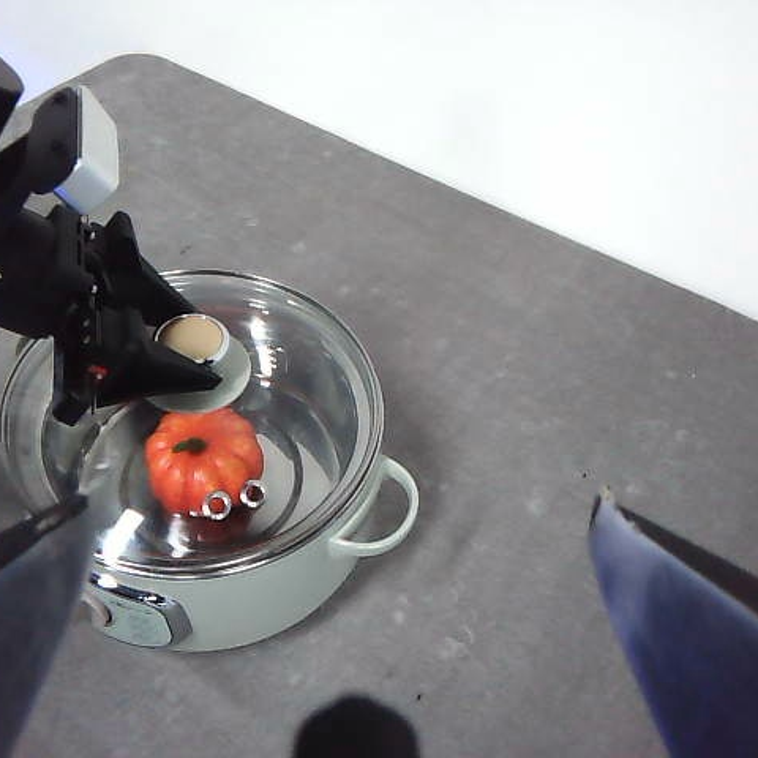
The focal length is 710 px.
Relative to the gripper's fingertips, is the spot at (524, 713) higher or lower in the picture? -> lower
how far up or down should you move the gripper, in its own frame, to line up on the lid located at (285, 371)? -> 12.4 cm down
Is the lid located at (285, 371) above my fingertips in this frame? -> yes
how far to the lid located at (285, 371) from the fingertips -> about 42.2 cm
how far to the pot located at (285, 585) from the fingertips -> about 31.6 cm
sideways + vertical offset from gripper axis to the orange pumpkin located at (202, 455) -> 9.4 cm left, 15.0 cm down
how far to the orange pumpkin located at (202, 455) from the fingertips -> about 35.7 cm
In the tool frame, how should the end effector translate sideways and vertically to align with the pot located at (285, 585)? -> 3.5 cm left, 20.1 cm down
